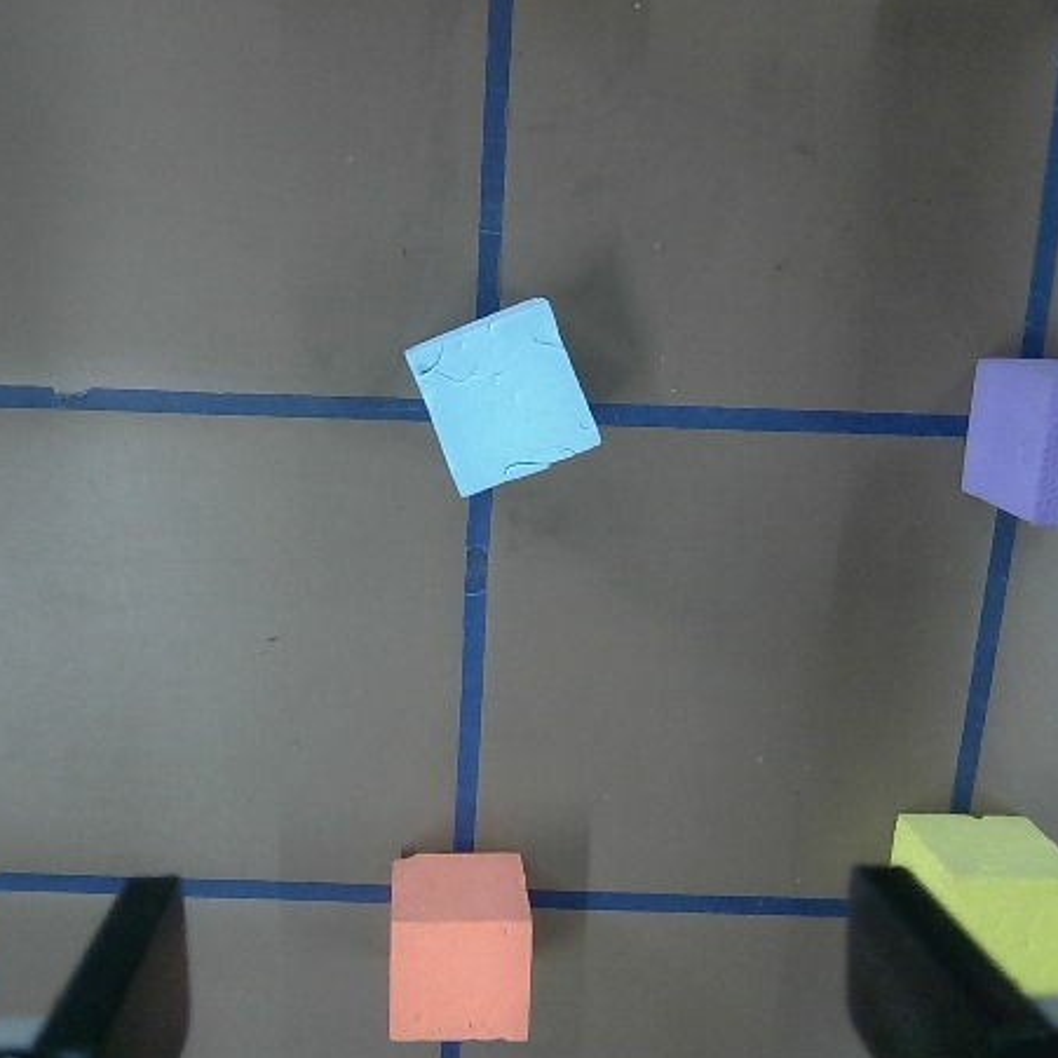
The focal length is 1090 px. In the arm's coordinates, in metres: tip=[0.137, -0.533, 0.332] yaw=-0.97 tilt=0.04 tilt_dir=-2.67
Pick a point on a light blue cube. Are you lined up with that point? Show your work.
Light blue cube: pixel (498, 392)
Spot straight below the gripper: (461, 518)
Offset right in the image ≈ 0.014 m
Offset up in the image ≈ 0.059 m
Image right, in the arm's axes = (cos(yaw), sin(yaw)) = (cos(-0.97), sin(-0.97)) = (0.565, -0.825)
Image up, in the arm's axes = (-sin(yaw), cos(yaw)) = (0.825, 0.565)
Move = offset right · image right + offset up · image up = 0.014 · (0.565, -0.825) + 0.059 · (0.825, 0.565) = (0.057, 0.022) m
New position = tip + move = (0.137, -0.533) + (0.057, 0.022) = (0.194, -0.511) m
Distance to move = √(0.057² + 0.022²) = 0.061 m
Lined up (within 0.02 m)? 0.061 ≥ 0.02, so no
